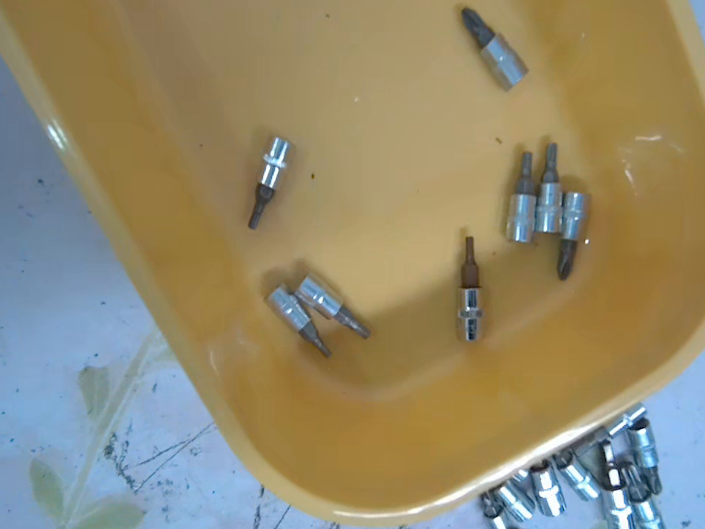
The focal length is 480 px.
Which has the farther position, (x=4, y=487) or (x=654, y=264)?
(x=4, y=487)

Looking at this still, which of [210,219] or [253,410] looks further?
[210,219]

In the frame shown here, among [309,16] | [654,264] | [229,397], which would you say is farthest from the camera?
[309,16]

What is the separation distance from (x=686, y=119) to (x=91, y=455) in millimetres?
243

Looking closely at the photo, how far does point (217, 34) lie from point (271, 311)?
10.0 centimetres

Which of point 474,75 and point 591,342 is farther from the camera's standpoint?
point 474,75

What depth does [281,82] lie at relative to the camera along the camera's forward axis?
0.624 ft

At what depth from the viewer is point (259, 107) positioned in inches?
7.50

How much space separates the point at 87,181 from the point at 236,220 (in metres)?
0.068

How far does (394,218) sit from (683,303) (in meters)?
0.104

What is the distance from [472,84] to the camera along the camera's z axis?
191mm

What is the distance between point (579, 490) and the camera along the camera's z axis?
0.198 m

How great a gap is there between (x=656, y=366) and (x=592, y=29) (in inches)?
4.07

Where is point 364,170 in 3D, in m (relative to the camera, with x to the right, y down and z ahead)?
(0.005, -0.034, 0.193)

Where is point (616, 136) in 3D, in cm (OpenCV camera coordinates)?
(9.5, -4.3, 17.1)

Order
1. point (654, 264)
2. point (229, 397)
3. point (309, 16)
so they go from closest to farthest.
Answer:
point (229, 397), point (654, 264), point (309, 16)

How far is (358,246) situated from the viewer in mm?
195

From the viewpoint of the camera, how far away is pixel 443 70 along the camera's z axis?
0.191 metres

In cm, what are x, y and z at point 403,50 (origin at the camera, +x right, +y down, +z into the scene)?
(2.0, -7.7, 19.0)

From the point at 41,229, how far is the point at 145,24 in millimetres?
84

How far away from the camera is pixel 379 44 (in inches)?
7.47

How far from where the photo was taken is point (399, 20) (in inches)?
7.44

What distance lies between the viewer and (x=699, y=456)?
0.679 ft
